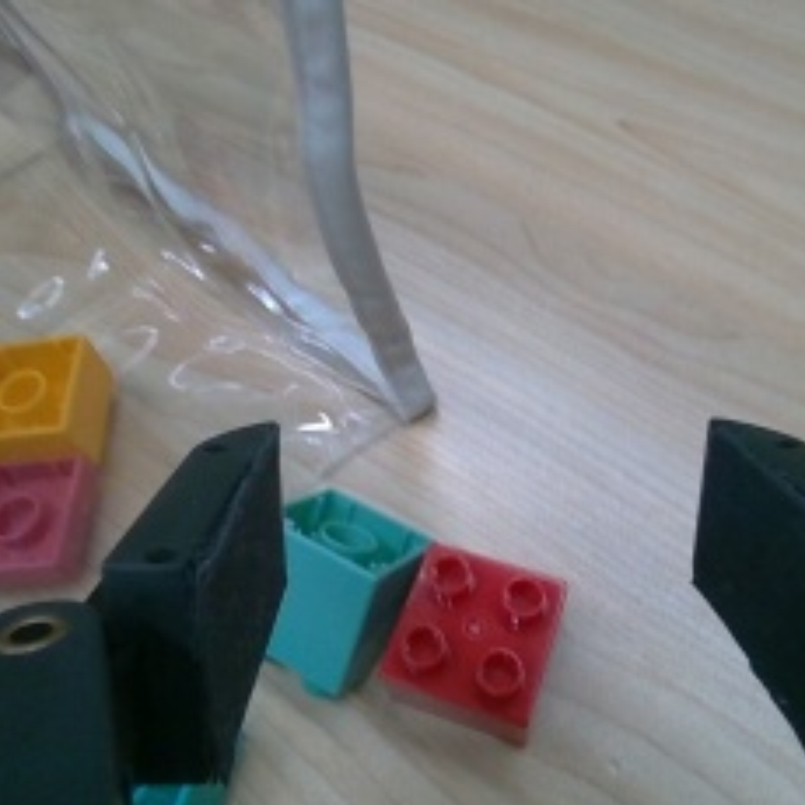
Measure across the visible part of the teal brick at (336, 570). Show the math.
Actual size: about 4.0 cm
Endpoints: (294, 669), (365, 506)
Apparent size = sqrt((365 - 294)^2 + (669 - 506)^2) = 178 px
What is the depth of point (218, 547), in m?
0.074
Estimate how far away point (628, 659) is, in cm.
16.8
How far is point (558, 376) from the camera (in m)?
0.212
